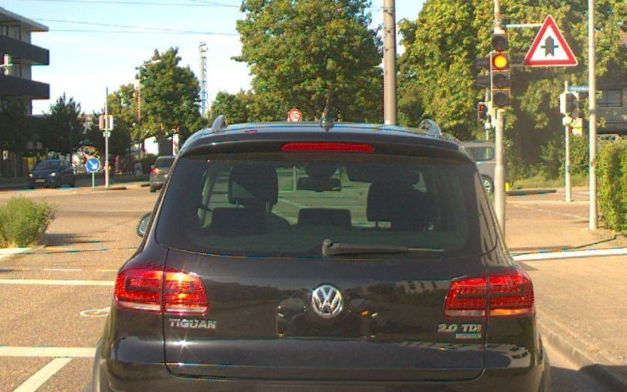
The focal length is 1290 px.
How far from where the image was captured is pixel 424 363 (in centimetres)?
461

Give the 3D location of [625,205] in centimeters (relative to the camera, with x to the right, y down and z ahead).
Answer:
(521, 15, 2132)

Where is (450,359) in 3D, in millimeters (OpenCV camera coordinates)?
(496, 562, 4658)

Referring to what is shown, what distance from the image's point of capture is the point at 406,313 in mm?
4751

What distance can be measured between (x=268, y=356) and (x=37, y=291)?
10.4 m

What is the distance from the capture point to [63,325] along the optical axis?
1175 centimetres

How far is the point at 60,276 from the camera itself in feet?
54.2

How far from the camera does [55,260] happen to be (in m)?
19.2

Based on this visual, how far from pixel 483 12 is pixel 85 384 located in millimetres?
41618

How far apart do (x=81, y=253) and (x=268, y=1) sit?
49257 mm

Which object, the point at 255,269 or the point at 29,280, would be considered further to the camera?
the point at 29,280

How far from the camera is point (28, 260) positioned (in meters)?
19.1

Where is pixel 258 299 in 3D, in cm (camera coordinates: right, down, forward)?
(-20, 36, 464)

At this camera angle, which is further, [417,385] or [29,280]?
[29,280]

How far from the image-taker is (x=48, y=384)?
345 inches

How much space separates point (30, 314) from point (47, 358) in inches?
110

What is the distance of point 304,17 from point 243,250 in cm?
6259

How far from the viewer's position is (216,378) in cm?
461

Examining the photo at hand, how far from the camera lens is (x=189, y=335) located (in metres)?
4.63

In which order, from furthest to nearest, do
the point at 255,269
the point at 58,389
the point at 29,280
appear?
the point at 29,280, the point at 58,389, the point at 255,269

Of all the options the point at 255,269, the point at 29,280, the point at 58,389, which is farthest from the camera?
the point at 29,280

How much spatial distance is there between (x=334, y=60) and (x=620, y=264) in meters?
50.1
